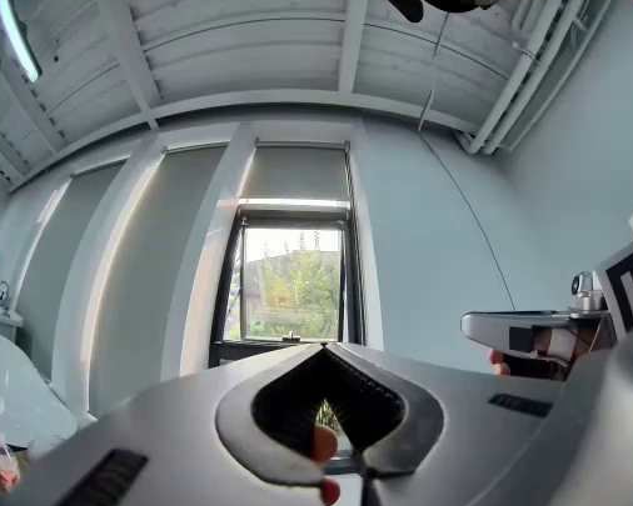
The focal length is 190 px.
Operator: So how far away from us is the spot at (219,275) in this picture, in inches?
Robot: About 37.3 in from the camera.
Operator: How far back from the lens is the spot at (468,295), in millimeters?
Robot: 718 mm from the camera.
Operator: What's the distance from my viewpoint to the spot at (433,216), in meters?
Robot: Roughly 0.906 m from the viewpoint.
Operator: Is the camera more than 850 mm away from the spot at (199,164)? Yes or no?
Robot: Yes
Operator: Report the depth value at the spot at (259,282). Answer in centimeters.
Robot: Its depth is about 123.1 cm.
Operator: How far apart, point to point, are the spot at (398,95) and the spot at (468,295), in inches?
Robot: About 64.3 in apart.
